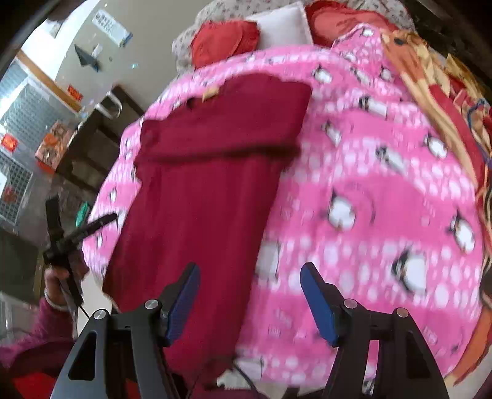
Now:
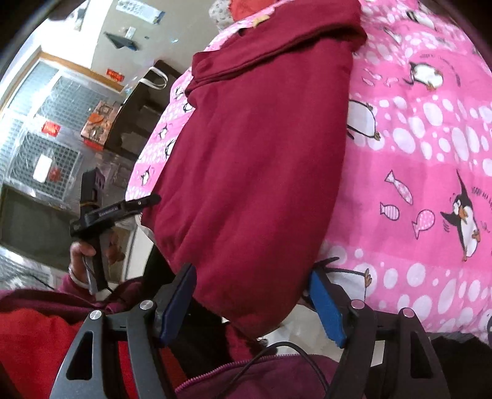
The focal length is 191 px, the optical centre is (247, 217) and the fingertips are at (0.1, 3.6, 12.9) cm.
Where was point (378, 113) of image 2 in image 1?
[283, 256]
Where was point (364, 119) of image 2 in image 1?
[269, 262]
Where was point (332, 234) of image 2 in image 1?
[239, 339]
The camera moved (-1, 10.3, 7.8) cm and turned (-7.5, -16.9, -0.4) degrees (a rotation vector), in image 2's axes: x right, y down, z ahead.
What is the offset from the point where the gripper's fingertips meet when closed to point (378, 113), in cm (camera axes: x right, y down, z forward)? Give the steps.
Match in image 1: (283, 256)
Lens distortion: too large to triangulate
Depth by eye ≈ 11.0 cm
Right of the camera ≈ 10.8 cm
Down from the camera ≈ -8.6 cm
Offset = (right, down, depth) − fingertips = (10.8, -8.6, 11.0) − (0.1, 3.6, 12.9) = (10.7, -12.2, -1.9) cm
Between the fingers? no
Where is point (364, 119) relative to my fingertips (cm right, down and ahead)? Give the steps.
Match in image 1: (269, 262)
Lens distortion: too large to triangulate
Depth by eye ≈ 11.6 cm
Right of the camera ≈ 9.4 cm
Down from the camera ≈ -7.9 cm
Offset = (right, down, depth) − fingertips = (9.4, -7.9, 11.6) − (0.1, 3.6, 12.9) = (9.3, -11.5, -1.3) cm
Between the fingers? no
